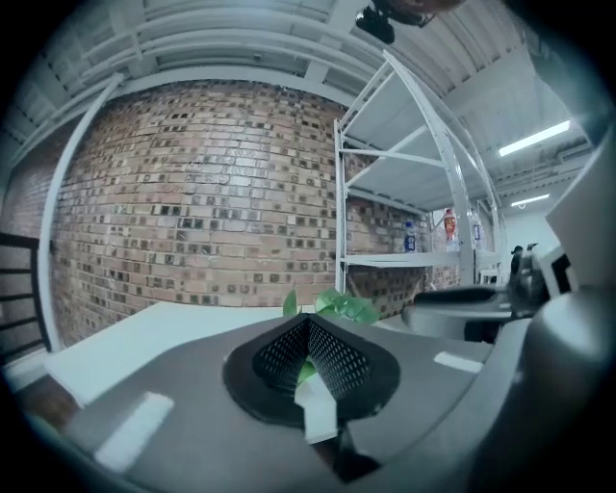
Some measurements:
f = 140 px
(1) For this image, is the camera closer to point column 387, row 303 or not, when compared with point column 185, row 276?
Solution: no
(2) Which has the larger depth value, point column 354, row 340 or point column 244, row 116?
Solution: point column 244, row 116
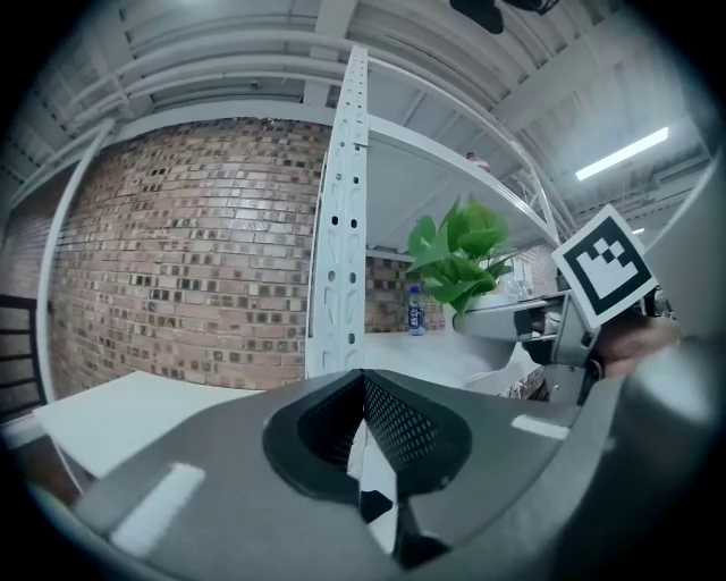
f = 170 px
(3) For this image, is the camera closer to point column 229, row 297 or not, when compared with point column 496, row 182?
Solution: no
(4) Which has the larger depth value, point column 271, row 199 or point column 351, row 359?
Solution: point column 271, row 199
